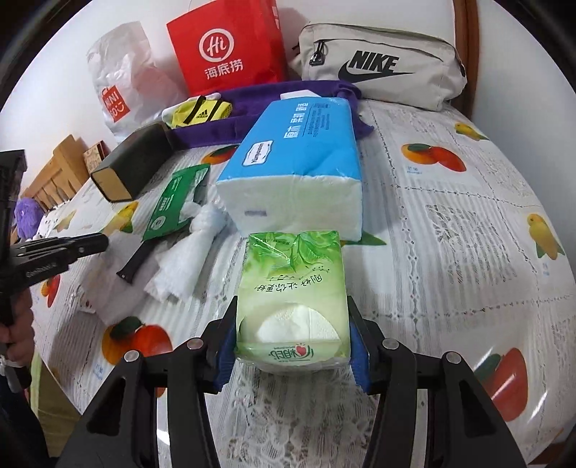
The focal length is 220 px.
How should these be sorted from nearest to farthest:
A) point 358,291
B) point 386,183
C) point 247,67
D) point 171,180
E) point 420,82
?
point 358,291, point 386,183, point 171,180, point 420,82, point 247,67

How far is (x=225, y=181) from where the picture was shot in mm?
125

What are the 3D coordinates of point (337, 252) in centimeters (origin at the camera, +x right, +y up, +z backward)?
(2.3, -0.4, -11.5)

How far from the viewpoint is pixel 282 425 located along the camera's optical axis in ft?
0.280

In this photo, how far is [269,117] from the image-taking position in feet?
0.570

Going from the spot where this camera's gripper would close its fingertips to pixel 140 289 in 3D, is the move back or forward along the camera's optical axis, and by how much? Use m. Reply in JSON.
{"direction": "forward", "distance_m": 0.020}

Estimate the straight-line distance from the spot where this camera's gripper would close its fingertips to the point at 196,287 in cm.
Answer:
7.2

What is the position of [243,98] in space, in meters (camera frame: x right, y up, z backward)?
(-0.105, 0.315, -0.392)

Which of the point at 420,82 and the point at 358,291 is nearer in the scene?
the point at 358,291

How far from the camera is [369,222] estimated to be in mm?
159

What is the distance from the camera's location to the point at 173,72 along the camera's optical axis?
38.1cm

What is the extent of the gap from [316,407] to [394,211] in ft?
0.485

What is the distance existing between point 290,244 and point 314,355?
5.9cm

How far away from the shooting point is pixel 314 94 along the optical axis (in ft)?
0.920

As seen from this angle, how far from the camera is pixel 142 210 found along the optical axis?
0.218m

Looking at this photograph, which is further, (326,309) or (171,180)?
(171,180)

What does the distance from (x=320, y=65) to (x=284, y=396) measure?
489 mm

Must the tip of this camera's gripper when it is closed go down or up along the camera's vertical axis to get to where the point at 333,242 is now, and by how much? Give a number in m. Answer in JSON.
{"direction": "up", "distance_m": 0.038}

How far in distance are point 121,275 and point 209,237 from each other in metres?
0.096

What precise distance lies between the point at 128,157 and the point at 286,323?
0.287 metres

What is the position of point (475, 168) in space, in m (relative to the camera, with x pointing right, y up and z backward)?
(0.223, 0.093, -0.189)

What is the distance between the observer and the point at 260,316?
9.5 centimetres

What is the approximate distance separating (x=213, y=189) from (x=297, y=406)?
0.206m

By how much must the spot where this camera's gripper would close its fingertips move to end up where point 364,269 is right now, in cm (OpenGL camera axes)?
(4.5, 2.1, -0.7)

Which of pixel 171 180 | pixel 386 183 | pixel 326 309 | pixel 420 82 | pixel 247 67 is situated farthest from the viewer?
pixel 247 67

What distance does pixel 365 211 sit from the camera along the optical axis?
6.56 inches

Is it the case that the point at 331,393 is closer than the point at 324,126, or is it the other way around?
the point at 331,393
